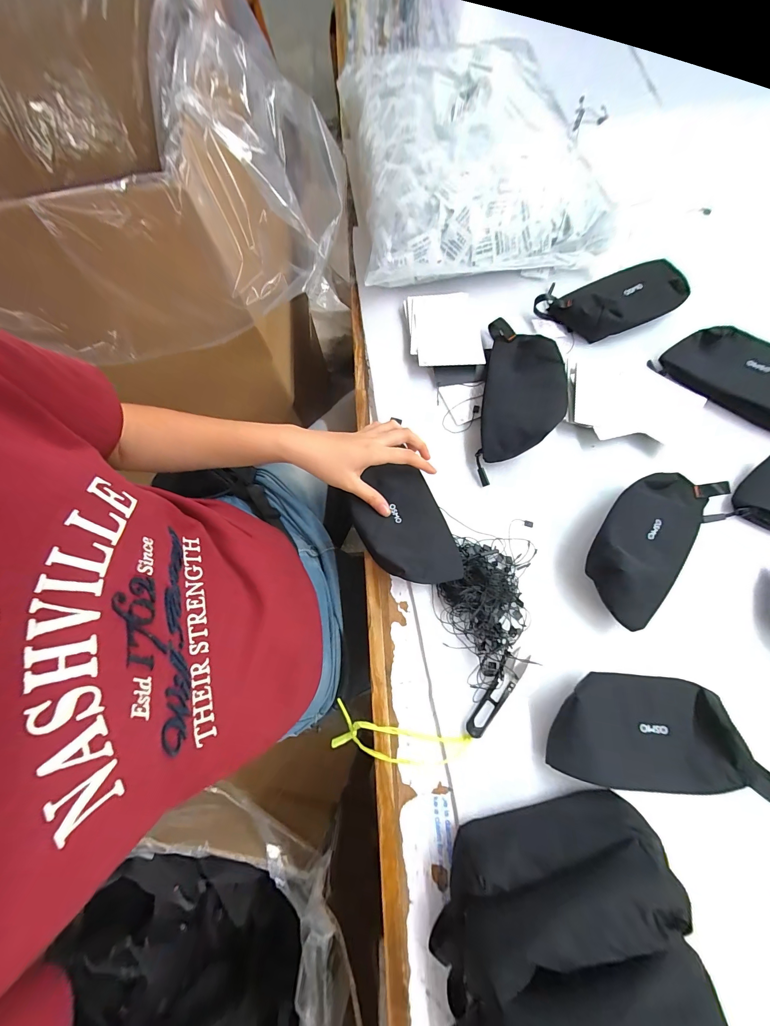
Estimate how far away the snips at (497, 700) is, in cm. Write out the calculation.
Opposite edges: (518, 657), (471, 738)
Physical size ≈ 9.9 cm
Apparent size = sqrt((518 - 471)^2 + (738 - 657)^2) = 94 px
Focal length ≈ 340 px
Depth = focal length * physical size / apparent size = 340 * 9.9 / 94 = 35.8 cm
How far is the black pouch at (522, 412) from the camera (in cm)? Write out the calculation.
Opposite edges: (501, 318), (486, 485)
Physical size ≈ 21.6 cm
Apparent size = sqrt((501 - 486)^2 + (485 - 318)^2) = 168 px
Depth = focal length * physical size / apparent size = 340 * 21.6 / 168 = 43.7 cm
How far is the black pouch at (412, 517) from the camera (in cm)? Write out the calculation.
Opposite edges: (371, 466), (430, 585)
Physical size ≈ 15.5 cm
Apparent size = sqrt((430 - 371)^2 + (585 - 466)^2) = 133 px
Depth = focal length * physical size / apparent size = 340 * 15.5 / 133 = 39.6 cm
